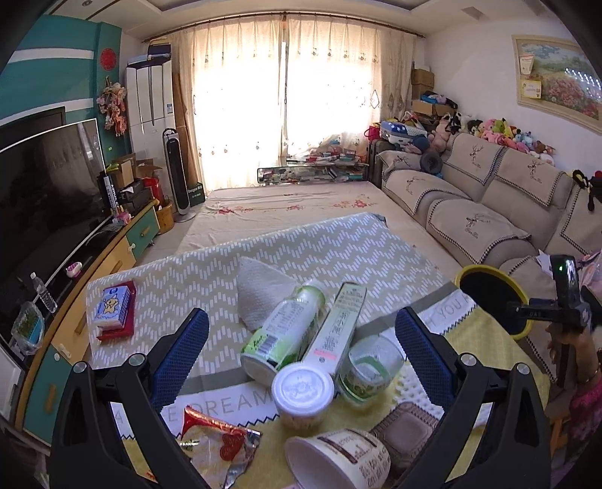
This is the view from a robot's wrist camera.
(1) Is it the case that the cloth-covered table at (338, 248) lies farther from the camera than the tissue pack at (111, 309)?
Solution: yes
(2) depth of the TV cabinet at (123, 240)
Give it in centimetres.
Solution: 129.9 centimetres
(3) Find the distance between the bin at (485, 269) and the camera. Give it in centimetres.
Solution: 43.9 centimetres
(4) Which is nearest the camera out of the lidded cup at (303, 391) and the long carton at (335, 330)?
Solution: the lidded cup
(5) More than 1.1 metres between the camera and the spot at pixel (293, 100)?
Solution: yes
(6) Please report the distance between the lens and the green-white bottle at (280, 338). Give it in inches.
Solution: 8.6 inches
